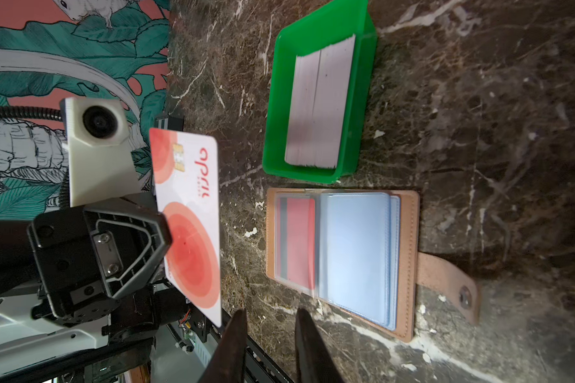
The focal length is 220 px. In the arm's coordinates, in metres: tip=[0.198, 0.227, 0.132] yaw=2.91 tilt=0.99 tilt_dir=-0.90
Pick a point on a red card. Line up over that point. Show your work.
Red card: pixel (299, 240)
Spot straight below the gripper: (382, 275)
Gap right in the image: about -0.079 m
Gap up in the image: about 0.018 m
Image right, in the arm's axes = (cos(yaw), sin(yaw)) = (cos(2.91), sin(2.91)) = (-0.973, 0.230)
Image up, in the arm's axes = (-sin(yaw), cos(yaw)) = (-0.230, -0.973)
Move = gap right * image right + gap up * image up = -0.079 * (-0.973, 0.230) + 0.018 * (-0.230, -0.973) = (0.073, -0.036) m
Goal = tip + move = (0.198, 0.227) + (0.073, -0.036) = (0.271, 0.191) m
Length of the move = sqrt(0.073^2 + (-0.036)^2) = 0.081 m
Already lined up (within 0.02 m)? 0.081 >= 0.02, so no
